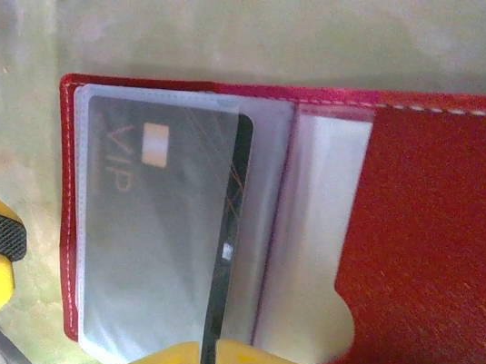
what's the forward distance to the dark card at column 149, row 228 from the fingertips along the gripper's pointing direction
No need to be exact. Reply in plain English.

Along the tool axis, the dark card at column 149, row 228 sits beyond the tool tip by 2 cm.

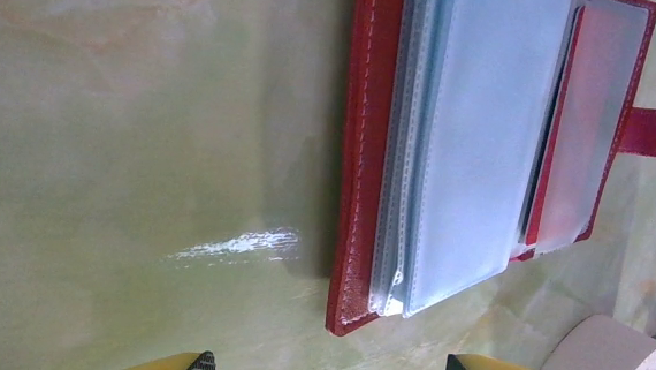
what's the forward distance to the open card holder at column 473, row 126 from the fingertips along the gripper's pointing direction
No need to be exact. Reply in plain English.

Along the tool axis, the open card holder at column 473, row 126 sits beyond the tool tip by 5 cm.

